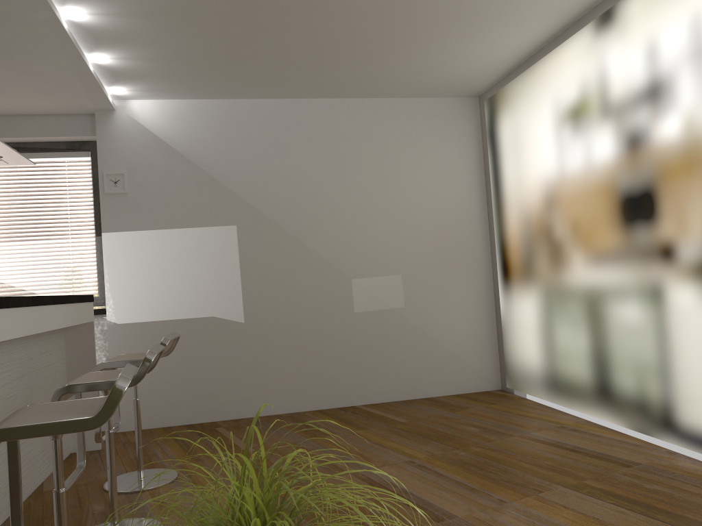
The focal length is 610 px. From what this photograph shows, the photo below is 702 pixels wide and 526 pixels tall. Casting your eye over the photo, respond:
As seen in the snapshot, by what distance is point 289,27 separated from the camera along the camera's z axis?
3.91m

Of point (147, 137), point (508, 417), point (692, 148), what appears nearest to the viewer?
point (692, 148)

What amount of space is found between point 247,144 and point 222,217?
674mm

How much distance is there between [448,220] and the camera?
5622 mm

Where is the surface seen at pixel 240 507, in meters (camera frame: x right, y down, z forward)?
(-0.16, 0.35, 0.87)

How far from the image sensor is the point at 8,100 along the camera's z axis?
4657 mm

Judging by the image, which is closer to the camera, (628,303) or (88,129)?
(628,303)

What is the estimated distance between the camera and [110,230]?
5.03m

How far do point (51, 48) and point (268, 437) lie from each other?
2969 mm

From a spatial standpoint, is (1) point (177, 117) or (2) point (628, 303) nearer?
(2) point (628, 303)

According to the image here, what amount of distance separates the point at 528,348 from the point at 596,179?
165 cm

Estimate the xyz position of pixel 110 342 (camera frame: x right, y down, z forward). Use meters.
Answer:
(-1.98, 0.66, 4.99)

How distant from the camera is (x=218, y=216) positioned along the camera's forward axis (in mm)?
5214

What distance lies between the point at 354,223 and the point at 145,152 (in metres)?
1.88

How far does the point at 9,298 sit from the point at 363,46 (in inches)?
111

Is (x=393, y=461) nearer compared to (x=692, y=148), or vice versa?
(x=692, y=148)

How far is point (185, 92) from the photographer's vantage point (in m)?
5.03

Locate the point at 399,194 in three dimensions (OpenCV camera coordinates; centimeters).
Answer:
(44, -63, 554)

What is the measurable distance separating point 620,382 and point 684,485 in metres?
1.00

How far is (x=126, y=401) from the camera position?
16.4 feet

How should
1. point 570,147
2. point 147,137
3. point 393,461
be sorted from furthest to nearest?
point 147,137 → point 570,147 → point 393,461

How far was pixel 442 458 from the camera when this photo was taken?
143 inches

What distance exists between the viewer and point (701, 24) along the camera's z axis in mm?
3051
